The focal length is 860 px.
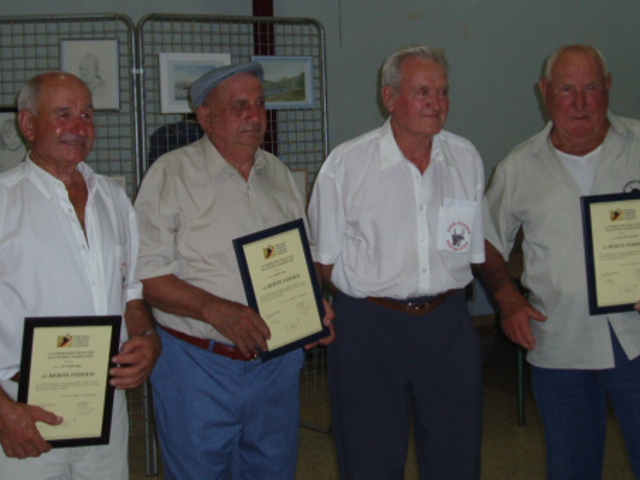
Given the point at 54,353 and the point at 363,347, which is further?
the point at 363,347

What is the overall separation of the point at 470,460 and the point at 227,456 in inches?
28.2

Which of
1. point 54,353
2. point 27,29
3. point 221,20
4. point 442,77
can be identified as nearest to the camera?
point 54,353

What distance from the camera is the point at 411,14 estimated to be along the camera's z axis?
22.1 ft

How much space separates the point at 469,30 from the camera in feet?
22.6

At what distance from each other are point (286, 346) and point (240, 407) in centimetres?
23

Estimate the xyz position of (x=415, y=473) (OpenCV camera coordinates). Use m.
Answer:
(0.45, 1.10, 4.11)

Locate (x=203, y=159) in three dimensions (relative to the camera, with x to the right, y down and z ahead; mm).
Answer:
(-340, -235, 2481)

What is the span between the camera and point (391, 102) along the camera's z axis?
2.57 metres

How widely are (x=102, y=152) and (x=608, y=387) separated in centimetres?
435

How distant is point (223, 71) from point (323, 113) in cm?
203

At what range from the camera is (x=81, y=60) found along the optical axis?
13.9 ft

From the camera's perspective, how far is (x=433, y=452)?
8.44 feet

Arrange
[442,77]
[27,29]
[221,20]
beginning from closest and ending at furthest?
[442,77]
[221,20]
[27,29]

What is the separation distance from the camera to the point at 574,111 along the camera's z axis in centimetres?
261

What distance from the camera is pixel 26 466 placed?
2.14 metres

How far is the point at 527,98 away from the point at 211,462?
5310 millimetres

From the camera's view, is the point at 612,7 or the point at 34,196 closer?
the point at 34,196

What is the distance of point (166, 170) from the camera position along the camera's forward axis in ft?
8.08

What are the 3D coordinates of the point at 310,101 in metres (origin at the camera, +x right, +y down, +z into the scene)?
(-0.05, -0.71, 4.37)

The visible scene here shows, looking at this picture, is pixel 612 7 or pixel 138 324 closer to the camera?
pixel 138 324

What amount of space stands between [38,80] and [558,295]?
1.64 metres

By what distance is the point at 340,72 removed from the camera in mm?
6634
